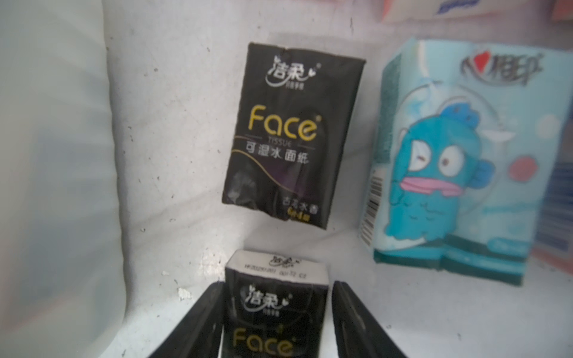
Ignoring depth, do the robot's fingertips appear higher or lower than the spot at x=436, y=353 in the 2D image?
In the 2D image, the robot's fingertips appear higher than the spot at x=436, y=353.
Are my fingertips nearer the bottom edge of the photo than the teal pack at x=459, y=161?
Yes.
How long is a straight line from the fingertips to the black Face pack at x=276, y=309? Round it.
1 centimeter.
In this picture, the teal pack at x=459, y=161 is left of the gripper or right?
Right.
